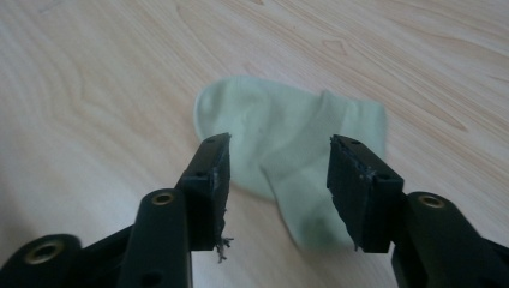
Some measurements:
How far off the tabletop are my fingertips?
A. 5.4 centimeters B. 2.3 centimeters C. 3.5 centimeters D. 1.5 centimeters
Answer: A
